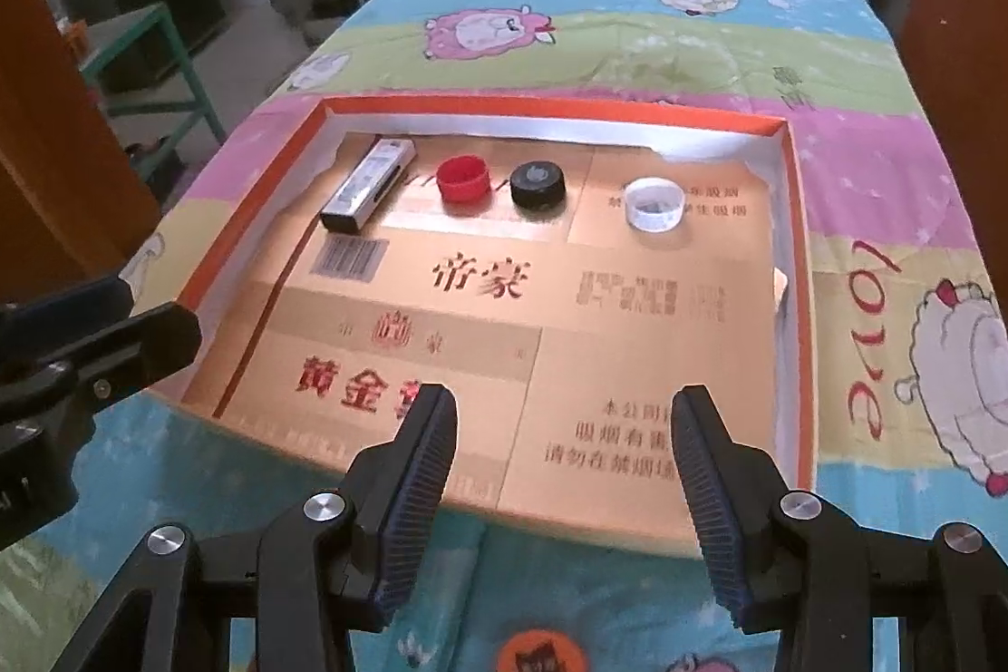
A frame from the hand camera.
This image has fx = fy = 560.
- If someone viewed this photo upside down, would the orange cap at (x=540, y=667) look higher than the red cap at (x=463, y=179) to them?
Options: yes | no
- yes
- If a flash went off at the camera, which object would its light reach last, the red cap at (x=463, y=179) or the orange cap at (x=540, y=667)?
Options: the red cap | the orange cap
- the red cap
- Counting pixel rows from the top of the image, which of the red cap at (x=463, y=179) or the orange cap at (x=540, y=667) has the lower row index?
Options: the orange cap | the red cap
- the red cap
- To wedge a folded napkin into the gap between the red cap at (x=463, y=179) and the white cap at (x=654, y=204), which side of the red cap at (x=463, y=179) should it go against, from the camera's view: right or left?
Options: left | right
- right
